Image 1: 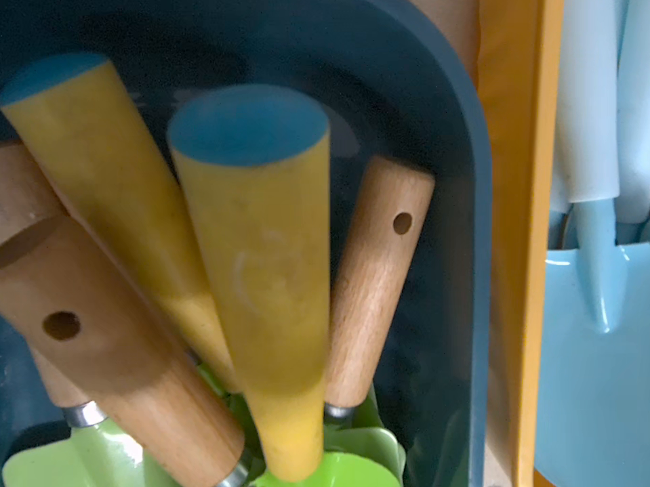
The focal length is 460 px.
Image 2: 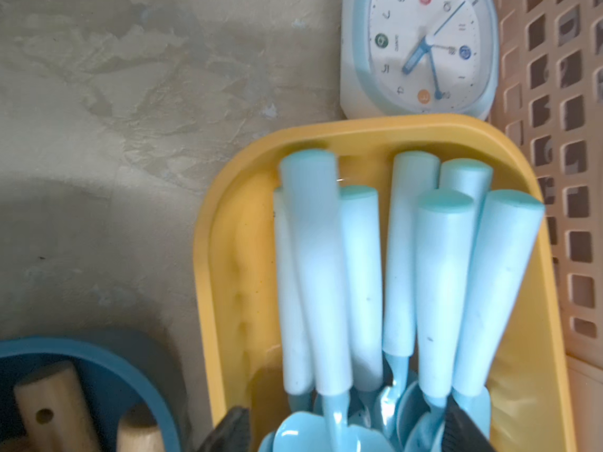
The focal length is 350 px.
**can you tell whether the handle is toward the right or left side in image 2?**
Right.

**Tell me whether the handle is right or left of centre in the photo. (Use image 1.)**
Left.

